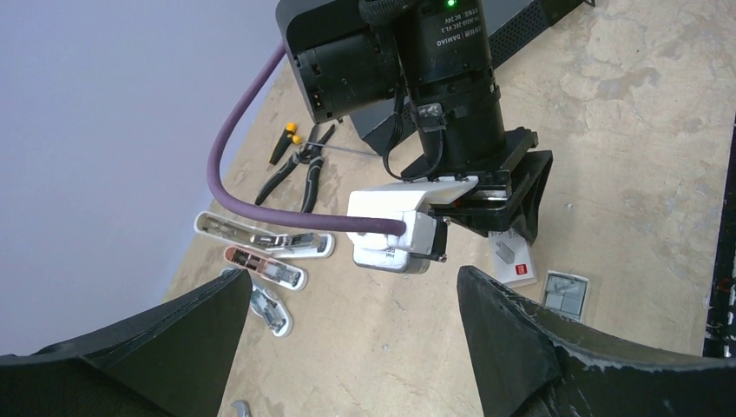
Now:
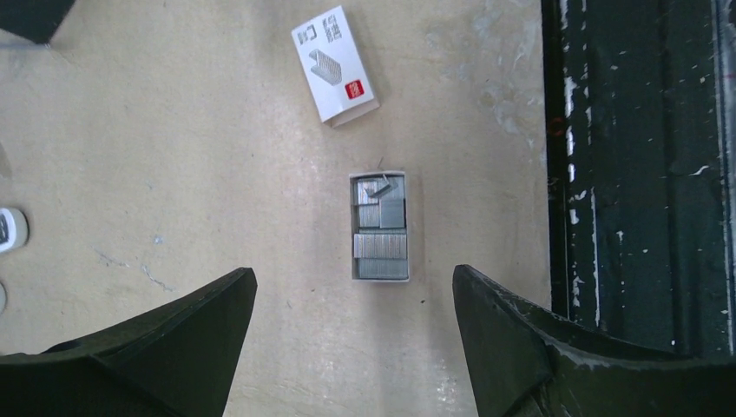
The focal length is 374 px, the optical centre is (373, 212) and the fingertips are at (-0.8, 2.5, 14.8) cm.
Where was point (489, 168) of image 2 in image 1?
[657, 296]
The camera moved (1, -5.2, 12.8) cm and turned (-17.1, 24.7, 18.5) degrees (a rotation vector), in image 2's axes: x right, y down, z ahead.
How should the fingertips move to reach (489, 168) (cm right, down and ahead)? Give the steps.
In image 1: (657, 296)
Lens distortion: small
With the camera's turn undone = (657, 296) rotated by (17.1, -24.7, -18.5) degrees = (452, 124)
Parallax in y = 124 − 168 = -44 px
Pixels from centre = 124 − 212 = -88 px
Depth = (focal length × move down − pixels from centre × move ahead) ÷ parallax = (374 × (-5.2) − (-88) × 12.8) ÷ (-44) = (-1944.8 − (-1126.4)) ÷ (-44) = -818.4 ÷ (-44) = 18.6 cm
Right of the camera = (x − centre x) × depth ÷ focal length = (489 − 373) × 18.6 ÷ 374 = 5.8 cm
Down from the camera = (y − centre y) × depth ÷ focal length = (168 − 212) × 18.6 ÷ 374 = -2.2 cm
From the fingertips = (right, down, depth) − fingertips = (5.8, -2.2, 18.6) − (-0.8, 2.5, 14.8) = (6.6, -4.7, 3.8) cm
Between the fingers? no
